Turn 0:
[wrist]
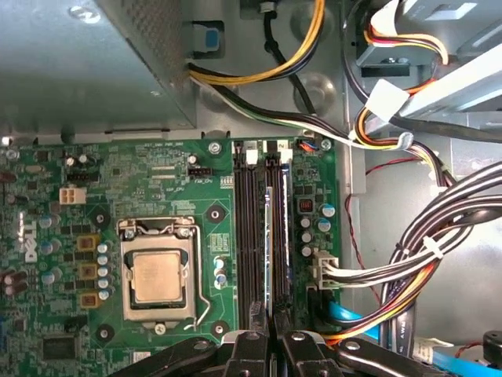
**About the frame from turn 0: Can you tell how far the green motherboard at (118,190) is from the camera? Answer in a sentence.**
The camera is 8.1 inches from the green motherboard at (118,190).

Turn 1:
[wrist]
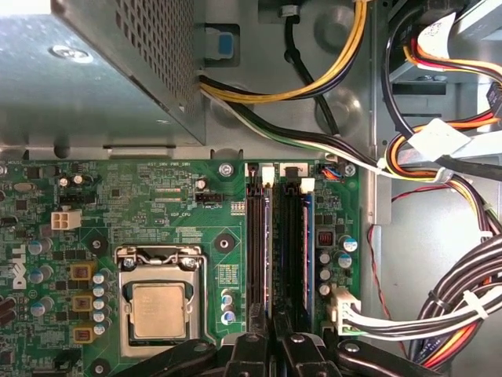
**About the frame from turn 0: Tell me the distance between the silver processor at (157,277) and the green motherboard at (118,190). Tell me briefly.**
Straight line: 2.5 inches.

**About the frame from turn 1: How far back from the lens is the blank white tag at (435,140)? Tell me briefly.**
Looks like 4.5 inches.

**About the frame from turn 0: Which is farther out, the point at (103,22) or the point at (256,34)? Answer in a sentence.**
That's the point at (256,34).

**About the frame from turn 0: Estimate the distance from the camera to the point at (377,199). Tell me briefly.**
8.8 inches from the camera.

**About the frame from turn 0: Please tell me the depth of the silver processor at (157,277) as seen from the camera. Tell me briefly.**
About 7.9 inches.

